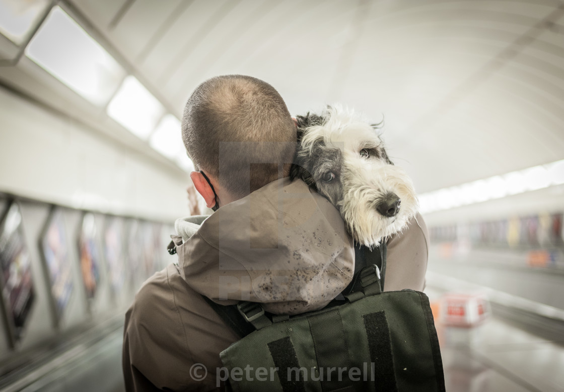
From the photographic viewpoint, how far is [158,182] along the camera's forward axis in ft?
32.1

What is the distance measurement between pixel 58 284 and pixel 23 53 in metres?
3.02

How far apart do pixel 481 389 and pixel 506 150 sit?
8556mm

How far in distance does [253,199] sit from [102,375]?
5.23 meters

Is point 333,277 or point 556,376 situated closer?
point 333,277

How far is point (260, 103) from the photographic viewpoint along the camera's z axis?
1.28 m

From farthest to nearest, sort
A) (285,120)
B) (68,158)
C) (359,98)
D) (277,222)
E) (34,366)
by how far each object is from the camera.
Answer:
(359,98), (68,158), (34,366), (285,120), (277,222)

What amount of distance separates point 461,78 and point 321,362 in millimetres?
8929

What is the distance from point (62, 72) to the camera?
4.23m

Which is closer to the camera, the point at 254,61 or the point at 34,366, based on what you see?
the point at 34,366

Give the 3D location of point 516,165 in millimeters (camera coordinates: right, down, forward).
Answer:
(6852, -891, 10875)

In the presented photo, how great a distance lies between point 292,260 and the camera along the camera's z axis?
114 centimetres

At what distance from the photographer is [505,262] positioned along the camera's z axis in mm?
11742

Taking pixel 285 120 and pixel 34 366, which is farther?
pixel 34 366

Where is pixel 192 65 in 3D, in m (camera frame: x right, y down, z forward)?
(-1.48, -2.16, 6.14)

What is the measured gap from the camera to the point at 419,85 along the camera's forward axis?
9.43 metres

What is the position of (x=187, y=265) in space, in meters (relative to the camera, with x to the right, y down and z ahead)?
(-0.31, 0.23, 1.23)

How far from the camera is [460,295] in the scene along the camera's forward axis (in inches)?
237

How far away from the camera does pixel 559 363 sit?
496 cm

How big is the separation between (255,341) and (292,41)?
21.6ft

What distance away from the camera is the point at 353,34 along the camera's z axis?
7.19m

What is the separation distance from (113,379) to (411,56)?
26.7 feet

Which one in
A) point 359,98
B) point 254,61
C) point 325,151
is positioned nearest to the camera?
point 325,151
